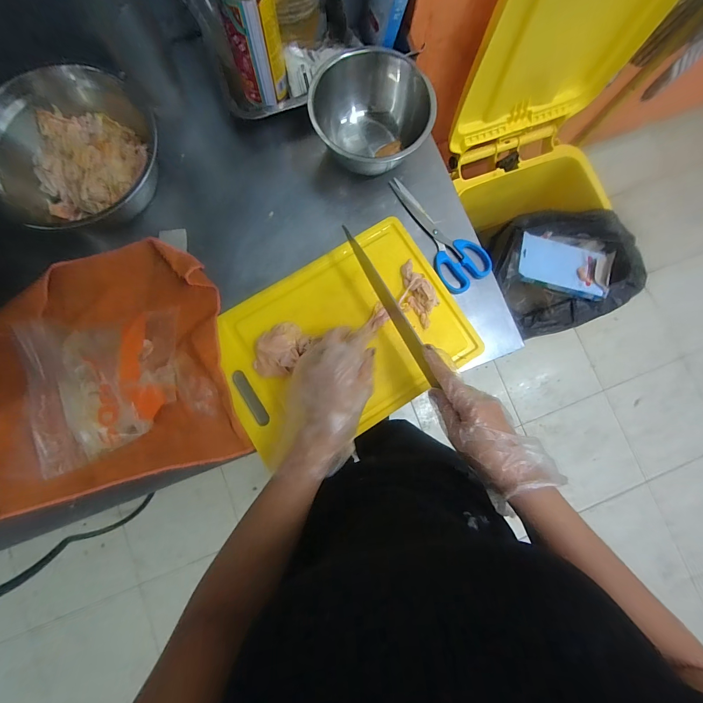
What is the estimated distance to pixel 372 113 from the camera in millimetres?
461

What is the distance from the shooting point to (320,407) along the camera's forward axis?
33.2 cm

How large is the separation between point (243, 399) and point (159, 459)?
14.0 centimetres

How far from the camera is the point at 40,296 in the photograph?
0.435m

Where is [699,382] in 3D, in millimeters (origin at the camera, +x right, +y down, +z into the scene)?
(1441, 130, 1295)

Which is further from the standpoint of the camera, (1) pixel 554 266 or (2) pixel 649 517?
(2) pixel 649 517

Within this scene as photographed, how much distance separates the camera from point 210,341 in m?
0.438

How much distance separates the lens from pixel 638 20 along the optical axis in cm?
60.2

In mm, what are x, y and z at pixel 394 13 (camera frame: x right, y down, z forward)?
(61, -479, 443)

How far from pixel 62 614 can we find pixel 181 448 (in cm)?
129.9

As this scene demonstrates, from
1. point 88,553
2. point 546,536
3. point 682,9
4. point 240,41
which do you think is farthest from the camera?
point 88,553

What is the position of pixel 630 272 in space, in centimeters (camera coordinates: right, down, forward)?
(67.3, -19.1, 75.4)

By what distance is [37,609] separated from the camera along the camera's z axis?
104.7 centimetres

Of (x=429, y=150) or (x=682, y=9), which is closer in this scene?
(x=429, y=150)

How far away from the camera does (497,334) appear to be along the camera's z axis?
1.547ft

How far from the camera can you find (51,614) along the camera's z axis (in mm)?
1077

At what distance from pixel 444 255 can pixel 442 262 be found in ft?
0.039

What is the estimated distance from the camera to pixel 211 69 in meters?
0.464

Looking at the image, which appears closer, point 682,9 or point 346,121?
point 346,121

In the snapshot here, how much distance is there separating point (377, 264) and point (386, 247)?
2.9cm

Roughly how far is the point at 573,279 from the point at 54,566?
1.804 metres

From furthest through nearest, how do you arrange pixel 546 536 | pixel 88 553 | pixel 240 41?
pixel 88 553
pixel 240 41
pixel 546 536

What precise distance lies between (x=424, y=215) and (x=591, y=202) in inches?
23.91
